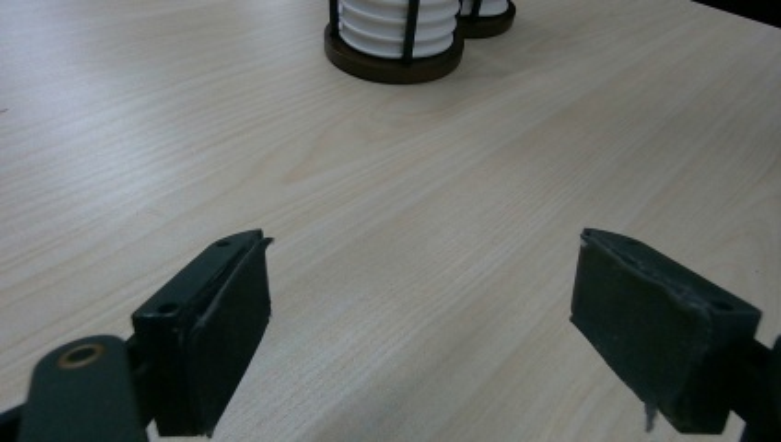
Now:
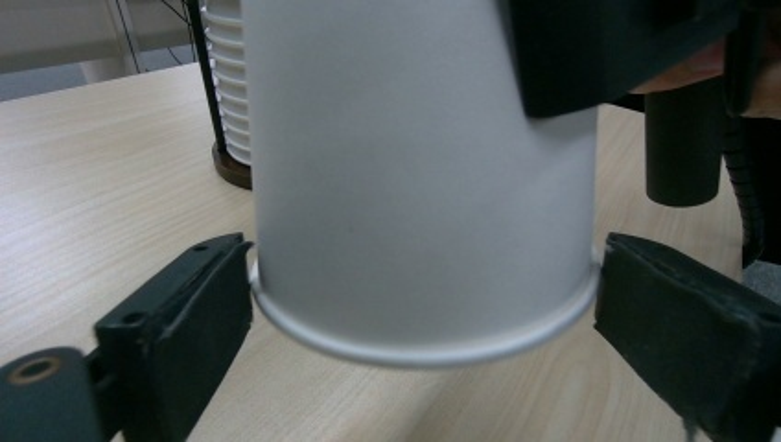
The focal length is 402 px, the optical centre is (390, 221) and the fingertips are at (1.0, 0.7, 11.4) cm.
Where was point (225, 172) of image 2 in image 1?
[337, 56]
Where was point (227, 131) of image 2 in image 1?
[344, 14]
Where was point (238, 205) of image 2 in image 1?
[350, 92]
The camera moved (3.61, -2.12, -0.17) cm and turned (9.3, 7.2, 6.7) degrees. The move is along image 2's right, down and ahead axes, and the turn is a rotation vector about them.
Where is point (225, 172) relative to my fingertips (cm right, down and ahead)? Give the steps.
Match in image 1: (337, 56)
Lens distortion: small
Without the rotation = (337, 56) rotated by (-9.3, -7.2, -6.7) degrees = (274, 135)
Parallax in x = 274 - 225 = 49 px
Pixels from centre = 274 - 390 = -116 px
Depth = (focal length · move right - pixels from centre · move ahead) / parallax = (402 · 3.61 - (-116) · (-0.17)) / 49 = (1451.22 - 19.72) / 49 = 1431.5 / 49 = 29.2 cm
Right of the camera = (x - centre x) · depth / focal length = (225 - 390) · 29.2 / 402 = -12.0 cm
Down from the camera = (y - centre y) · depth / focal length = (172 - 221) · 29.2 / 402 = -3.6 cm
Offset = (right, down, depth) - fingertips = (-12.0, -3.6, 29.2) - (1.0, 0.7, 11.4) = (-13.0, -4.3, 17.8) cm
Between the fingers? no
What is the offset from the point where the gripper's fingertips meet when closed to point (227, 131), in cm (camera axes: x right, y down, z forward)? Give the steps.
Match in image 1: (344, 14)
Lens distortion: small
Without the rotation = (344, 14) rotated by (-9.3, -7.2, -6.7) degrees = (277, 96)
Parallax in x = 277 - 227 = 50 px
Pixels from centre = 277 - 390 = -113 px
Depth = (focal length · move right - pixels from centre · move ahead) / parallax = (402 · 3.61 - (-113) · (-0.17)) / 50 = (1451.22 - 19.21) / 50 = 1432.01 / 50 = 28.6 cm
Right of the camera = (x - centre x) · depth / focal length = (227 - 390) · 28.6 / 402 = -11.6 cm
Down from the camera = (y - centre y) · depth / focal length = (131 - 221) · 28.6 / 402 = -6.4 cm
Offset = (right, down, depth) - fingertips = (-11.6, -6.4, 28.6) - (1.0, 0.7, 11.4) = (-12.6, -7.1, 17.2) cm
Between the fingers? no
